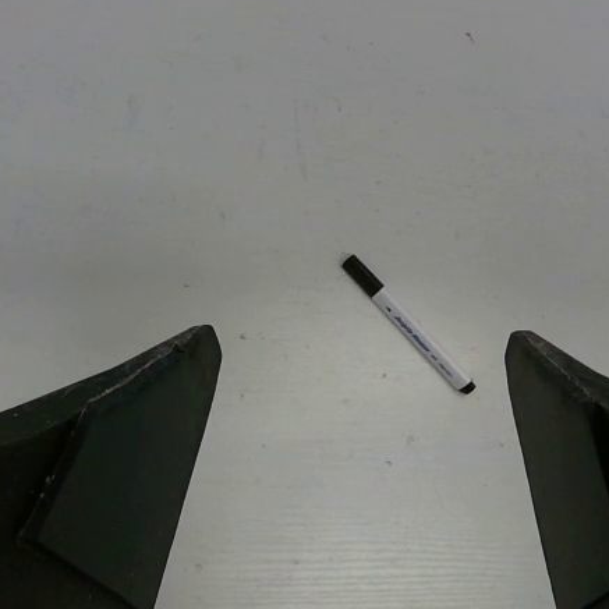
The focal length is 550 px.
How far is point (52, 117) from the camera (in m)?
0.34
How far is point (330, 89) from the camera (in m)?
0.40
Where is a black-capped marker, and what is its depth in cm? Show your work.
Location: (372, 287)
Endpoints: (344, 257), (469, 392)
Size in the image = √((469 - 344)² + (392 - 257)²) = 184 px
Real size ≈ 12.4 cm
Distance = focal length · real size / size in the image = 550 · 12.4 / 184 = 37.1 cm
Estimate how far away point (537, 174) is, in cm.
43.7
